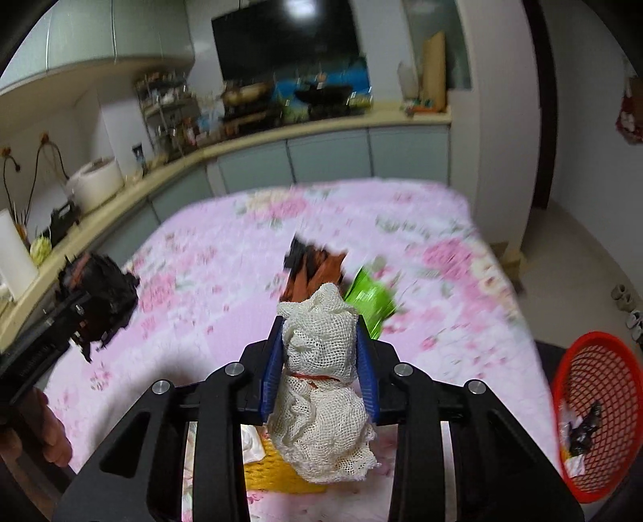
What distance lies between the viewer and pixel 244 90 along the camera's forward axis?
1.00m

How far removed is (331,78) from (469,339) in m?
1.60

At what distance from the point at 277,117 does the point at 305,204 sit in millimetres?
1059

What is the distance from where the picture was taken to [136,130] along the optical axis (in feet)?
3.10

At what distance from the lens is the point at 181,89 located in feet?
3.68

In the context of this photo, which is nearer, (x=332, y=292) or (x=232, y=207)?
(x=332, y=292)

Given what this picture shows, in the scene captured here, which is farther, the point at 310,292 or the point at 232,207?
the point at 232,207

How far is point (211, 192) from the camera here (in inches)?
45.89

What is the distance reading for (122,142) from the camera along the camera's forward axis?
0.86m

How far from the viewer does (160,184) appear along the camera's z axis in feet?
2.57

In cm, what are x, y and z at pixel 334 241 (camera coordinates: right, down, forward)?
(2.1, -3.0, 33.8)

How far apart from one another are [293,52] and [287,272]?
57.25 inches

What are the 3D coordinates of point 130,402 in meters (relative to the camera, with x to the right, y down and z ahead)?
(-0.199, 0.147, 0.173)

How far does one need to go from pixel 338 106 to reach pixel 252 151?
20.86 inches

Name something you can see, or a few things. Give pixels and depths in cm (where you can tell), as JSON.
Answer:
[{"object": "red basket", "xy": [595, 418]}, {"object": "floral bed", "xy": [209, 257], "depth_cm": 37.0}]

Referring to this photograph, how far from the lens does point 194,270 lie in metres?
0.35

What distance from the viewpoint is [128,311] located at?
0.14 m

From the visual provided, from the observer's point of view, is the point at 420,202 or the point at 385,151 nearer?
the point at 420,202
